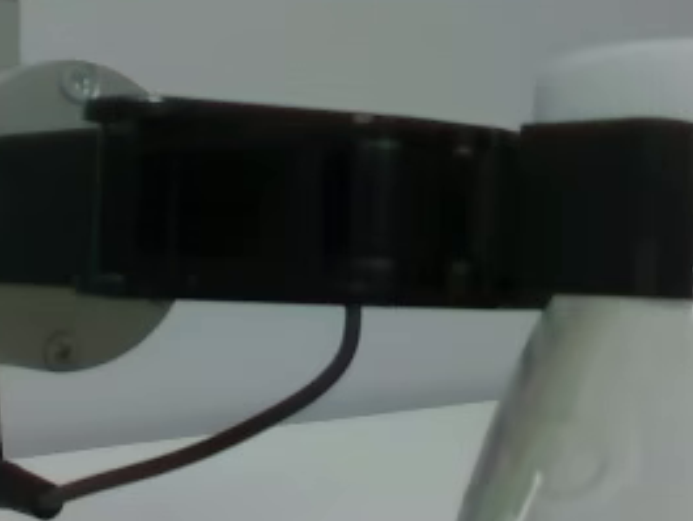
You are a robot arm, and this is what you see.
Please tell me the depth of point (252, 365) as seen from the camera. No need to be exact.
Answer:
roughly 30 in
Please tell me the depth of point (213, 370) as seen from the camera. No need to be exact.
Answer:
roughly 30 in
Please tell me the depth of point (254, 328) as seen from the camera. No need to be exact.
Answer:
roughly 30 in
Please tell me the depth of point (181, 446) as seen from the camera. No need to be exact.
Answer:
roughly 29 in
